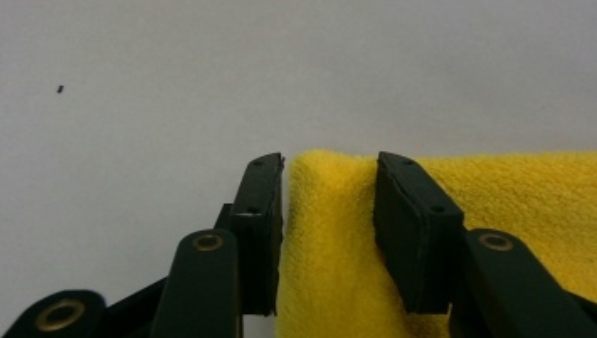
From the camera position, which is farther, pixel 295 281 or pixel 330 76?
pixel 330 76

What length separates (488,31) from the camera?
0.15m

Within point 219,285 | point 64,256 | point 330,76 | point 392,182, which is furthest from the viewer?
point 330,76

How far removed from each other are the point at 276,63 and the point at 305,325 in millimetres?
99

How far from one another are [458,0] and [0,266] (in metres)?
0.20

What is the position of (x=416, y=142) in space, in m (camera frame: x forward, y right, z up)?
(0.130, 0.042, 0.010)

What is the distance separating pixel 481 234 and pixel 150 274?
9.7 centimetres

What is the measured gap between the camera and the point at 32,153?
13.5 centimetres

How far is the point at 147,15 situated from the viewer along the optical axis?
0.16m

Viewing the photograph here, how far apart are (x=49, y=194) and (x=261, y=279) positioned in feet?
0.32

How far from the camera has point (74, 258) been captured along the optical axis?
12.1cm

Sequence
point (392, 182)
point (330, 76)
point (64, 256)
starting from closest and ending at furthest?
point (392, 182) < point (64, 256) < point (330, 76)

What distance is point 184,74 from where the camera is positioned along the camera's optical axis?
14.5 centimetres

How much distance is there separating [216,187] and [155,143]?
3.0 centimetres

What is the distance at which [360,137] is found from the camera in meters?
0.13

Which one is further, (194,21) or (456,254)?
(194,21)

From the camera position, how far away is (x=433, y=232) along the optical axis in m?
0.07

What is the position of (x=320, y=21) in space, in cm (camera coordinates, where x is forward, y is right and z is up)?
(15.2, 0.9, 6.3)

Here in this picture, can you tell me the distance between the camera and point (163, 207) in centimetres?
12.5

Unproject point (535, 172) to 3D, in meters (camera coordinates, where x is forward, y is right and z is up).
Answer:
(0.094, 0.062, -0.001)

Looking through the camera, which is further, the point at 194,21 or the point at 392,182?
the point at 194,21

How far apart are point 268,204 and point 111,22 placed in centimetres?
13.1

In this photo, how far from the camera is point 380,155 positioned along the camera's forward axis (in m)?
0.10
